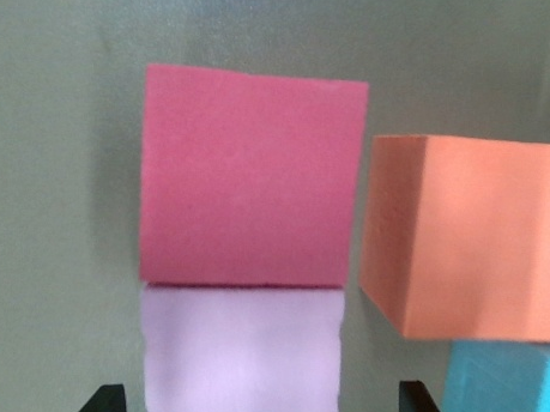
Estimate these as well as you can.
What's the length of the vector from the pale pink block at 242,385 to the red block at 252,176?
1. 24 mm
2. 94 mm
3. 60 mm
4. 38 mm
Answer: 3. 60 mm
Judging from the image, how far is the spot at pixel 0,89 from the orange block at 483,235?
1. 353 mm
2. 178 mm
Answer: 2. 178 mm
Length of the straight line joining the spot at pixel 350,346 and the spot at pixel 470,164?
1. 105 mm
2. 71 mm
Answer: 1. 105 mm
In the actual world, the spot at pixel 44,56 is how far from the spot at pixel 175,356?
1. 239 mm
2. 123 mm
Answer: 2. 123 mm
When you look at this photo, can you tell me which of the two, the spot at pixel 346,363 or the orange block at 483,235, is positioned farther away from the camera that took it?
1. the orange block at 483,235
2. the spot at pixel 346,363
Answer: 2. the spot at pixel 346,363
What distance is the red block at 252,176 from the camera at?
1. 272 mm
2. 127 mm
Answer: 2. 127 mm
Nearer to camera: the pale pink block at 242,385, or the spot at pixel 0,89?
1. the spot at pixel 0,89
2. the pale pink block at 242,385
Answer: 2. the pale pink block at 242,385
